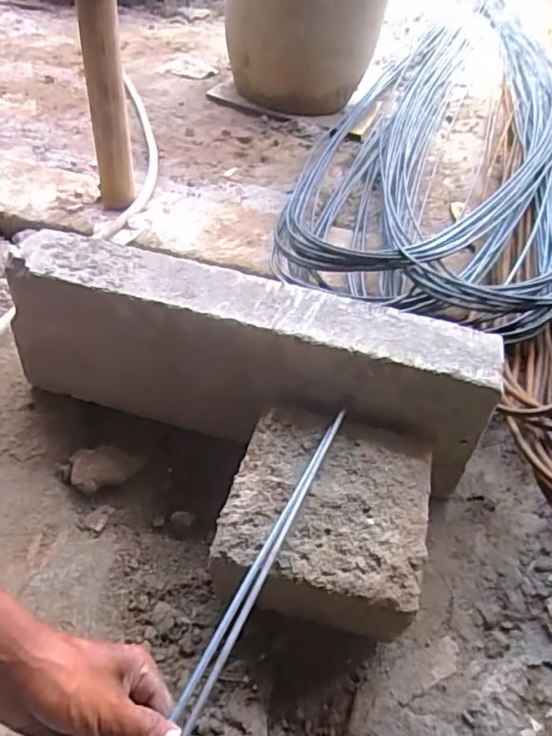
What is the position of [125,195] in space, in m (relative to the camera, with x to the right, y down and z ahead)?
(-0.296, -0.339, 1.087)

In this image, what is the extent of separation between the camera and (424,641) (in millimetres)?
581

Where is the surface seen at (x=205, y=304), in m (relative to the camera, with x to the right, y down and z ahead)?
(-0.080, -0.073, 0.630)

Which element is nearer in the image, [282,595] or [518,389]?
[282,595]

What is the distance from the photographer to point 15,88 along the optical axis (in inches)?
64.03

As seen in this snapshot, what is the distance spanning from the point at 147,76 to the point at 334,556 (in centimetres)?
180.3

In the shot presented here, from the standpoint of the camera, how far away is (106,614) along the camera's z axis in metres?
0.565

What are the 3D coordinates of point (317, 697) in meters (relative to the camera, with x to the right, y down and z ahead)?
(0.041, 0.331, 0.555)

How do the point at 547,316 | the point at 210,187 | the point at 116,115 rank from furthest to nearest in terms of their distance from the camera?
the point at 210,187 → the point at 116,115 → the point at 547,316

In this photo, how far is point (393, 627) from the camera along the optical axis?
0.533 m

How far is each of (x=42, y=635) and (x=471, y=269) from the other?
2.632ft

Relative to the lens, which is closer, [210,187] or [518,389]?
[518,389]

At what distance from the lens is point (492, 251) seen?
96.8 cm

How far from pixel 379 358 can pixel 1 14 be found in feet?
8.012

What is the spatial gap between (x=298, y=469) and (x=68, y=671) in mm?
282

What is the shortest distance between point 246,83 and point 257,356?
1416 mm

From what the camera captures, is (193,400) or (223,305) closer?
(223,305)

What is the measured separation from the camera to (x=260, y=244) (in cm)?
107.7

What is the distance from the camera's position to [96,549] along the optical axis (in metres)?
0.612

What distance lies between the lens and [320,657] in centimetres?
57.0

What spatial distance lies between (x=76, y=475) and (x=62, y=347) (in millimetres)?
174

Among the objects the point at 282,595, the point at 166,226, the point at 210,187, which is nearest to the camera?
the point at 282,595

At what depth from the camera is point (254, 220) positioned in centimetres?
114.8
